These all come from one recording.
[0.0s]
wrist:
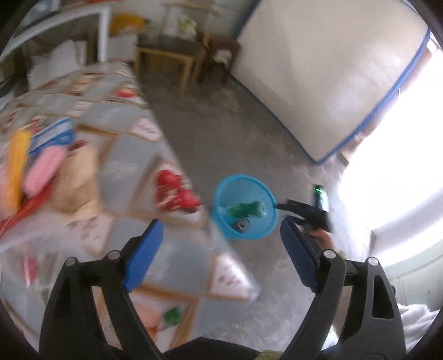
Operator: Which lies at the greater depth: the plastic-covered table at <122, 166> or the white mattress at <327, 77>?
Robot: white mattress
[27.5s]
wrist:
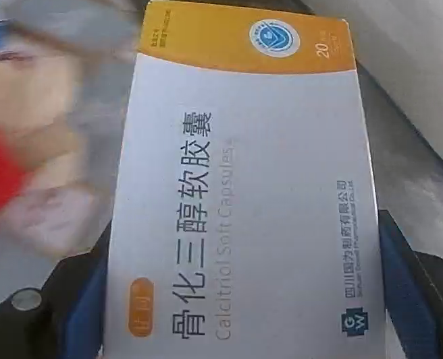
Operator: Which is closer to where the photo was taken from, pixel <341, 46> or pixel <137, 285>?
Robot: pixel <137, 285>
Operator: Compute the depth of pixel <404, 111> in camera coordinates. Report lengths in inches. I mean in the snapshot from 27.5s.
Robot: 58.0
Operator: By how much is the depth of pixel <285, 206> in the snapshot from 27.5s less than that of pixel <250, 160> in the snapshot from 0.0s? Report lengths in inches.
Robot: 36.0
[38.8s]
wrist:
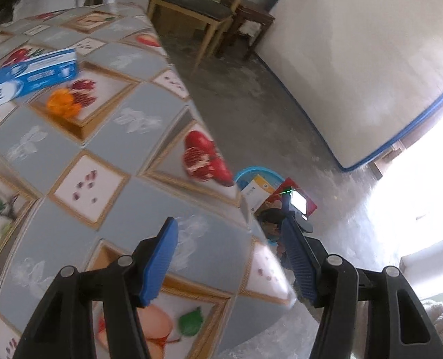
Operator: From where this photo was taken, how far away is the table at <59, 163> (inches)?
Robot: 6.8
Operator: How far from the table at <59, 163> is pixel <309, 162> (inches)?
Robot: 46.8
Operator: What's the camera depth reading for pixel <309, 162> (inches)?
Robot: 45.1
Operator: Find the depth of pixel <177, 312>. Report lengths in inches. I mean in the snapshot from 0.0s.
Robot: 6.0
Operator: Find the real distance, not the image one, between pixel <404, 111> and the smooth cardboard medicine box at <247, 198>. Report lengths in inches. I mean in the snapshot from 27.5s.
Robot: 61.3
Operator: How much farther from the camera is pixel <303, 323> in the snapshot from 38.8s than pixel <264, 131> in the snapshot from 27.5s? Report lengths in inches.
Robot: 21.7
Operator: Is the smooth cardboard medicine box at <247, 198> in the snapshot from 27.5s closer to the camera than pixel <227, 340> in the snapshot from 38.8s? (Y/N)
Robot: Y
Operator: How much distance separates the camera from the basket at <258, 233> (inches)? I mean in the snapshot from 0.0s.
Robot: 22.9
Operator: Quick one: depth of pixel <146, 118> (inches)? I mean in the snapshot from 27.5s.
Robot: 4.3
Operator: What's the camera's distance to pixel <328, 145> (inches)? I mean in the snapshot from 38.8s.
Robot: 52.3
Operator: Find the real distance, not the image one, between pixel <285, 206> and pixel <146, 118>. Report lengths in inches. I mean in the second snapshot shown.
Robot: 1.7
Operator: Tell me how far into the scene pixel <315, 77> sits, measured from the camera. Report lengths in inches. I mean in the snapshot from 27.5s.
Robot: 4.7
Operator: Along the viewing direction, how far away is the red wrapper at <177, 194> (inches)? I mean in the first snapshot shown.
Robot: 9.7
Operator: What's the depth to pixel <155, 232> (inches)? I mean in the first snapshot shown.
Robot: 3.8
